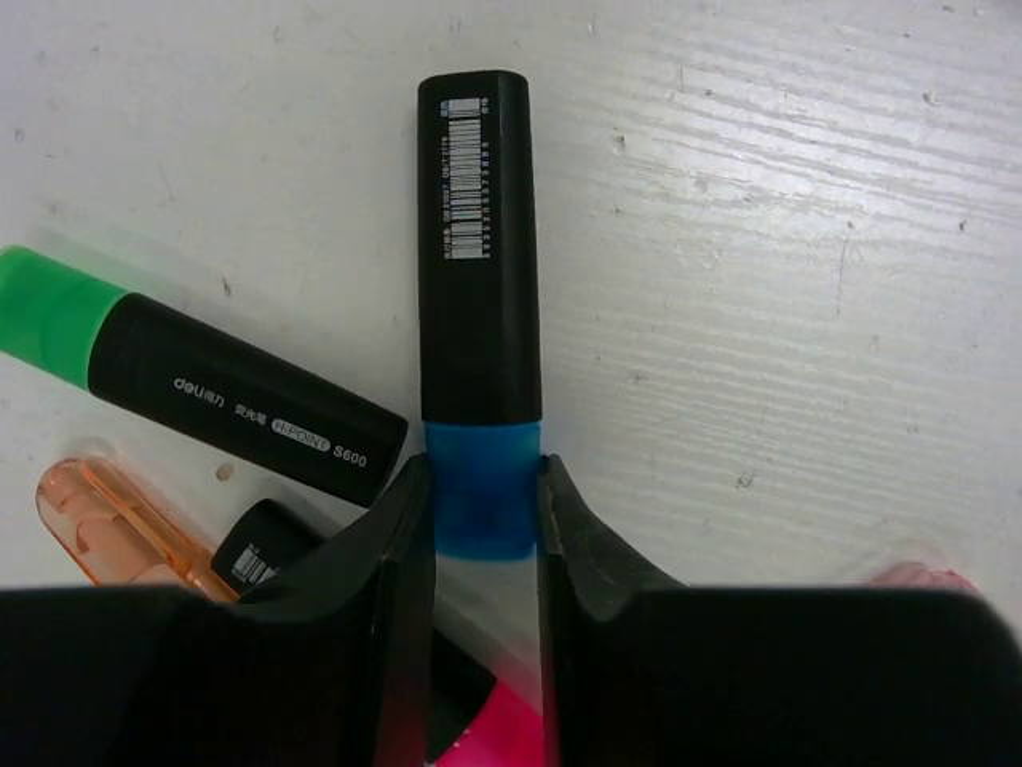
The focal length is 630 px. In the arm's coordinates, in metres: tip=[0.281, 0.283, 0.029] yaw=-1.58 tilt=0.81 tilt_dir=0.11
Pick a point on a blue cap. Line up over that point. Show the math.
Blue cap: pixel (484, 464)
Going straight down, the gripper lands at: (492, 469)
Gap right in the picture ≈ 0.002 m
Gap up in the picture ≈ 0.004 m
Picture right, in the arm's axes = (cos(yaw), sin(yaw)) = (cos(-1.58), sin(-1.58)) = (-0.009, -1.000)
Picture up, in the arm's axes = (-sin(yaw), cos(yaw)) = (1.000, -0.009)
Move = gap right × picture right + gap up × picture up = 0.002 × (-0.009, -1.000) + 0.004 × (1.000, -0.009) = (0.004, -0.002) m
New position = tip + move = (0.281, 0.283) + (0.004, -0.002) = (0.285, 0.281) m
Length of the move = √(0.004² + (-0.002)²) = 0.004 m
Lined up before the move (within 0.02 m)? 0.004 < 0.02, so yes
